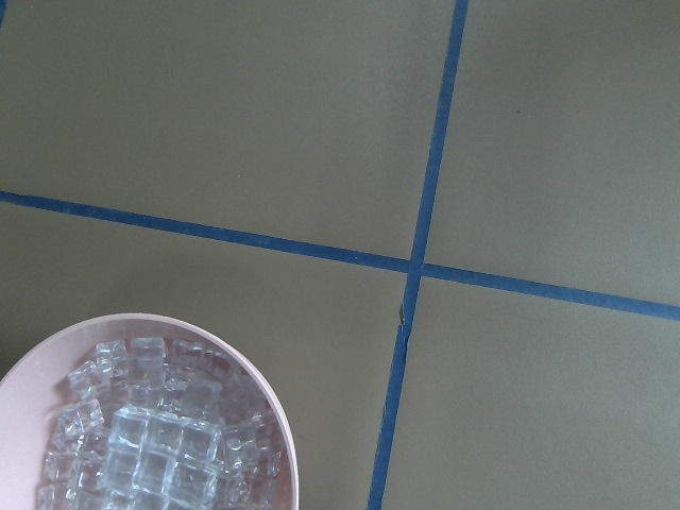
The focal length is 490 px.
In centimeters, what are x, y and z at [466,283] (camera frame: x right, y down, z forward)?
(9.5, 2.3, 37.3)

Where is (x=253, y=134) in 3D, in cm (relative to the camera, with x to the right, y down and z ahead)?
(-7.2, -9.8, 40.4)

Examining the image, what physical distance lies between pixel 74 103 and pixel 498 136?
1.170ft

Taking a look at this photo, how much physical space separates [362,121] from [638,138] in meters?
0.21

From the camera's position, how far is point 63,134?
42.0cm

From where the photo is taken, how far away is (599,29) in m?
0.39

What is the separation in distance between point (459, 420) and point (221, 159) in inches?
10.84

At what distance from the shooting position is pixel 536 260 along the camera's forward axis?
1.213 feet

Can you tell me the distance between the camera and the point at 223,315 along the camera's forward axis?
15.21 inches

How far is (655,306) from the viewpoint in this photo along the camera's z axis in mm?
358

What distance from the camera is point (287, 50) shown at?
41.0cm

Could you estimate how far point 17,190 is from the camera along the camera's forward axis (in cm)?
41.7

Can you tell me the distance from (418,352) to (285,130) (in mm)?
206

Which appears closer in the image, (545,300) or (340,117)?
(545,300)

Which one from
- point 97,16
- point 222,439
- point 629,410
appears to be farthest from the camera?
point 97,16

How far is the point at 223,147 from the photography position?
0.41 m

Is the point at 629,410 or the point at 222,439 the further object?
the point at 629,410
